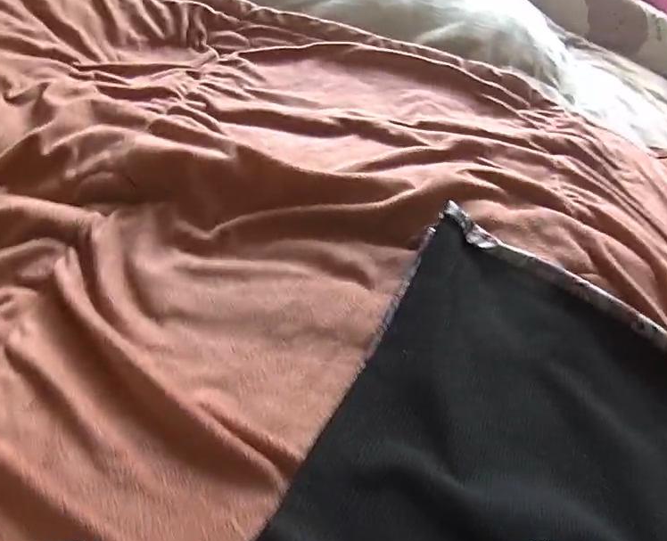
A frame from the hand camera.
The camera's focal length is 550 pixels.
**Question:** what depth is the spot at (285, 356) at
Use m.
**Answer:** 0.31 m

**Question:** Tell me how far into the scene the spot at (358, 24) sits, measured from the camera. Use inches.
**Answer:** 28 in

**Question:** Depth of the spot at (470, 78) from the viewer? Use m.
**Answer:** 0.66 m

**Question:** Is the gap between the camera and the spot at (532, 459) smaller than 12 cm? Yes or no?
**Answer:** No

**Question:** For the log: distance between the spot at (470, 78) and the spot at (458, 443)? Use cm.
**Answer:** 53 cm

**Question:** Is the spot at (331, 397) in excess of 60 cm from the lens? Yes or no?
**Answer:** No

